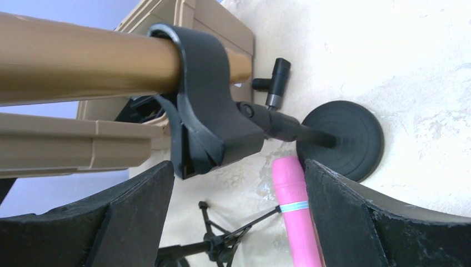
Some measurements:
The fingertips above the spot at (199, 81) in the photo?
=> no
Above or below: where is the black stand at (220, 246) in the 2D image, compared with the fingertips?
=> below
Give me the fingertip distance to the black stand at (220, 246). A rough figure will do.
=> around 24 cm
